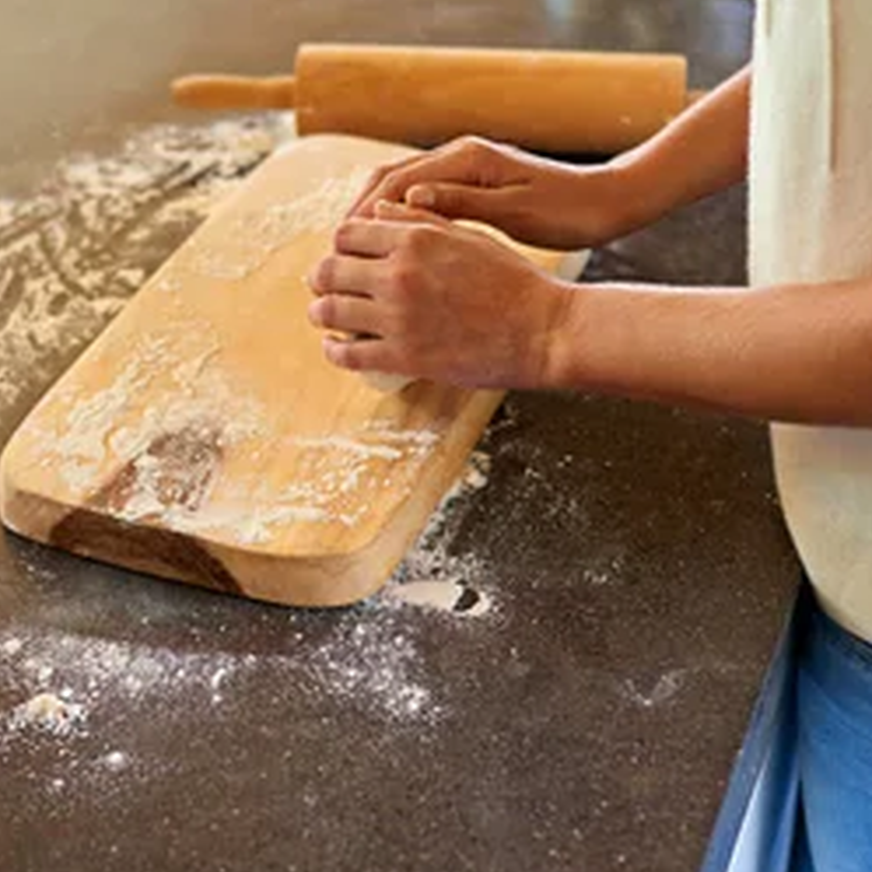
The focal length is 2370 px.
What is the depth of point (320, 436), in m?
1.406
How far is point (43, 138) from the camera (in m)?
1.787
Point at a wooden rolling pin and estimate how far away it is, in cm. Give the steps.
Location: (464, 96)
Edges: (176, 89), (688, 99)
Apparent size = sqrt((688 - 176)**2 + (99 - 89)**2) = 512 px
Real size ~ 36.6 cm
Depth = focal length * real size / apparent size = 2370 * 36.6 / 512 = 169.4 cm
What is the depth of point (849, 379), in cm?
118.7
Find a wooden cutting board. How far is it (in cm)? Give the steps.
Location: (246, 411)
Edges: (99, 558), (407, 152)
Apparent size = sqrt((407 - 99)**2 + (558 - 152)**2) = 510 px
Real size ~ 30.3 cm
Depth = focal length * real size / apparent size = 2370 * 30.3 / 510 = 140.8 cm
